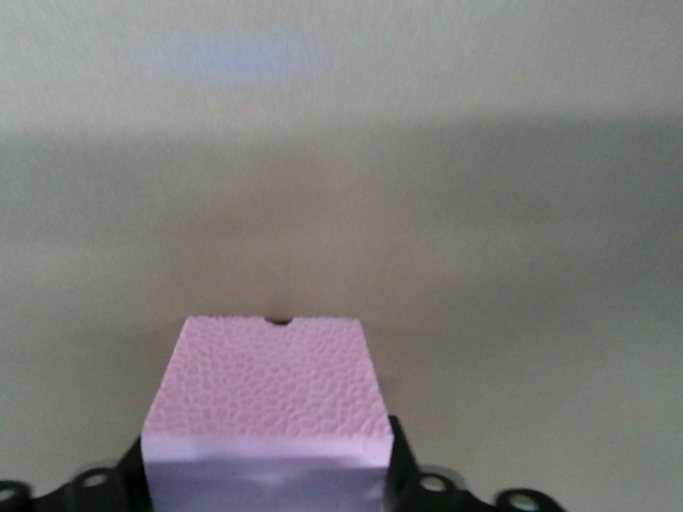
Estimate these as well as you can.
offset fingertips→the pink block at pixel (x=265, y=394), gripper frame, all three axes
Tell me briefly.
I'd say 0.0 centimeters left, 3.4 centimeters up and 4.0 centimeters back.
